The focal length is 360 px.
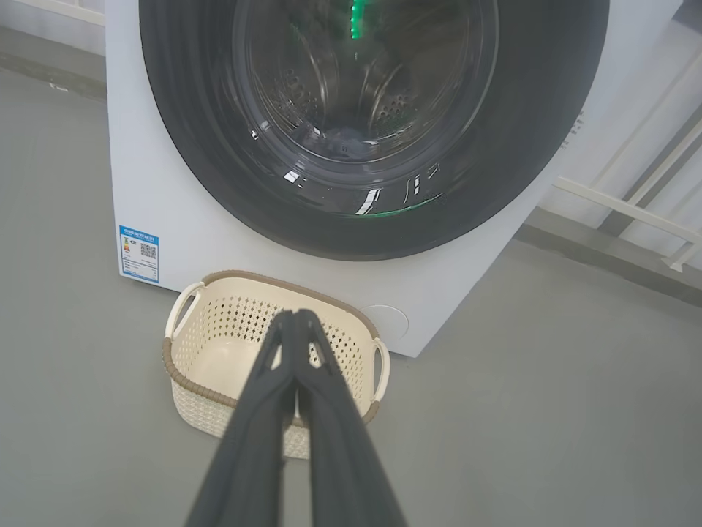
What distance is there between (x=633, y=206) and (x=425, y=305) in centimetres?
127.2

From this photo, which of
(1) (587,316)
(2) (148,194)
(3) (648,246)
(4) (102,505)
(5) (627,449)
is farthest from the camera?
(3) (648,246)

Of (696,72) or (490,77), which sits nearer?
(490,77)

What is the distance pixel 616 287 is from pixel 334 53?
1.399 m

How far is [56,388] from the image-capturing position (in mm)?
431

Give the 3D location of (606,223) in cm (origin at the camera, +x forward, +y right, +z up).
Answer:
(155.7, 103.5, 16.3)

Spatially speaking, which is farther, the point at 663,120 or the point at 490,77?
the point at 663,120

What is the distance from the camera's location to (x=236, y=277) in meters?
0.532

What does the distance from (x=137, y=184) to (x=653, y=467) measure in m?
1.057

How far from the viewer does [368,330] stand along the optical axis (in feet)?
1.816

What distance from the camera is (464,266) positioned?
0.562 meters

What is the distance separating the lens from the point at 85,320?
51.7 cm

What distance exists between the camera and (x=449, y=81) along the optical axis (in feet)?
1.383

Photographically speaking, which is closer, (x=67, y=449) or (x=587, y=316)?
(x=67, y=449)

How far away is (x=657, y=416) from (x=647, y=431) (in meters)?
0.089

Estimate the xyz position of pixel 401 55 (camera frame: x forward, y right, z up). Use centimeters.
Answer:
(42.1, 6.0, 24.4)

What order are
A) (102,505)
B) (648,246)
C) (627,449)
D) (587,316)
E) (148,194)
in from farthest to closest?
(648,246), (587,316), (627,449), (148,194), (102,505)

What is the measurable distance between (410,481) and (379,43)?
582 millimetres

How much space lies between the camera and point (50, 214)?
2.052ft

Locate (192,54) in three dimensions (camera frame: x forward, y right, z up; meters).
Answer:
(0.365, -0.172, 0.229)

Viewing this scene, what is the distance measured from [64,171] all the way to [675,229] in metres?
2.005

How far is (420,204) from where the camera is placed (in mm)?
462

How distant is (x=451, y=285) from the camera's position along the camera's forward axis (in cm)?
58.6
